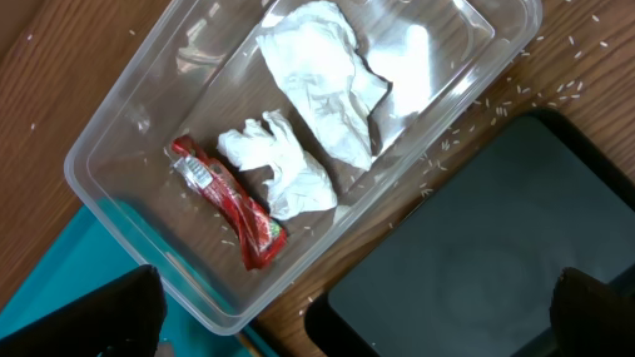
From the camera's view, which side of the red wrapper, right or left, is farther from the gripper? Left.
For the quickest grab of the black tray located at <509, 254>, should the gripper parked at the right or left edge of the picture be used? Right.
